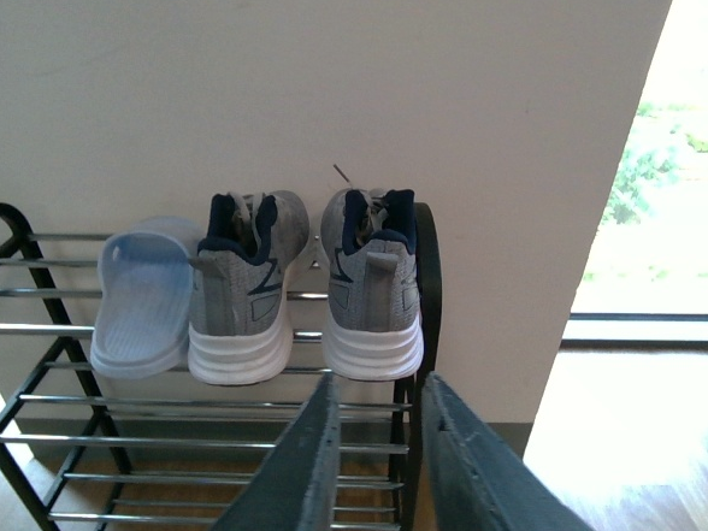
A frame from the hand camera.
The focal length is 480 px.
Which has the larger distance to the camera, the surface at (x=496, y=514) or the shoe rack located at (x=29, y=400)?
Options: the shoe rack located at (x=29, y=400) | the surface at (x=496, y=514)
the shoe rack located at (x=29, y=400)

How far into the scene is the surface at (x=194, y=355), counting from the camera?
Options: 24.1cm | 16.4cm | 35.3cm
35.3cm

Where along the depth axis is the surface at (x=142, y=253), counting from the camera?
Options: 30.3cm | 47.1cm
47.1cm

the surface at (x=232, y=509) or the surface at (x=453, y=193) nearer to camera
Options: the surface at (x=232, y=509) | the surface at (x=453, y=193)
the surface at (x=232, y=509)

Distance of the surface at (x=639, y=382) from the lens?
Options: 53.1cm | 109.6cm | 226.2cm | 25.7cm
109.6cm

